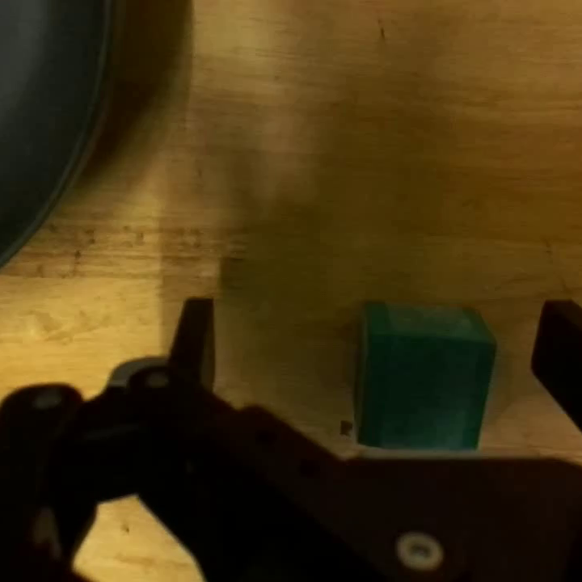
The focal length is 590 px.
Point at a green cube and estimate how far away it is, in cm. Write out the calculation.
Pixel: (426, 387)
Endpoints: (356, 374), (490, 383)
Size in the image = sqrt((490 - 356)^2 + (383 - 374)^2) = 134 px
Actual size ≈ 3.7 cm
Depth = focal length * actual size / size in the image = 590 * 3.7 / 134 = 16.3 cm
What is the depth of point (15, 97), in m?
0.178
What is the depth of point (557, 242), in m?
0.180
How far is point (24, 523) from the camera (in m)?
0.078
